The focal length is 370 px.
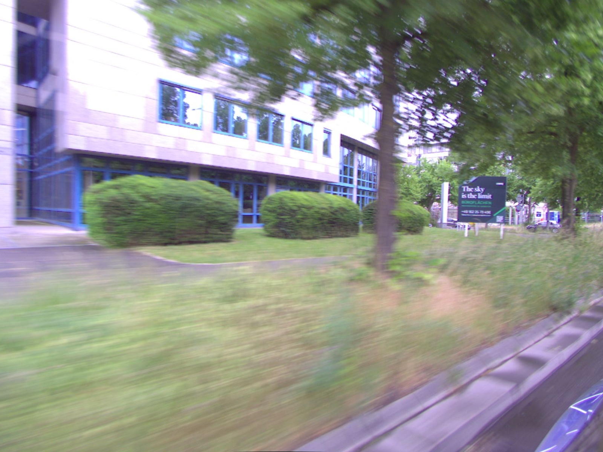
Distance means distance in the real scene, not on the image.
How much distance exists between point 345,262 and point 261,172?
1819 cm

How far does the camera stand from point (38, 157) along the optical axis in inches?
901

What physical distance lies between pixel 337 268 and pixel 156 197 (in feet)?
25.9

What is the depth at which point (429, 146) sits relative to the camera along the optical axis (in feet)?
23.1

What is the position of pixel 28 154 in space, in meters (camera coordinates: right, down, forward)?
(-17.12, -4.28, 22.53)

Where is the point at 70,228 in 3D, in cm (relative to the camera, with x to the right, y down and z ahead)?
(-1002, 11, 1570)

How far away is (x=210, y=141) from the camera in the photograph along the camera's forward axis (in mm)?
18518

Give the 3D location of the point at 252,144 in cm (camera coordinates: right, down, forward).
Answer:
(-273, -436, 2050)

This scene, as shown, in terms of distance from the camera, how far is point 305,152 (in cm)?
2414

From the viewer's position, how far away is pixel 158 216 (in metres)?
11.0

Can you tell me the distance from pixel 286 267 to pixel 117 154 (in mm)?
14122

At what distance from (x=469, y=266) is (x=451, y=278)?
36.5 inches

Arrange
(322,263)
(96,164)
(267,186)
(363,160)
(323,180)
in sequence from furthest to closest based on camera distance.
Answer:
(363,160) > (323,180) > (267,186) > (96,164) > (322,263)

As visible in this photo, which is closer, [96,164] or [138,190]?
[138,190]

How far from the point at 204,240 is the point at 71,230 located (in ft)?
20.8

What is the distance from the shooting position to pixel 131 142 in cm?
1577

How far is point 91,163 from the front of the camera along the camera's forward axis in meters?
16.2

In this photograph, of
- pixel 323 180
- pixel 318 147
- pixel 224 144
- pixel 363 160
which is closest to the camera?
pixel 224 144

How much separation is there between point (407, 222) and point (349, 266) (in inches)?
720

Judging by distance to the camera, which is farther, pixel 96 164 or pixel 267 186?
pixel 267 186

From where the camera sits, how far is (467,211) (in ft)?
82.7

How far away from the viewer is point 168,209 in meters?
11.2

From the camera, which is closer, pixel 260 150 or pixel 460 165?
pixel 460 165
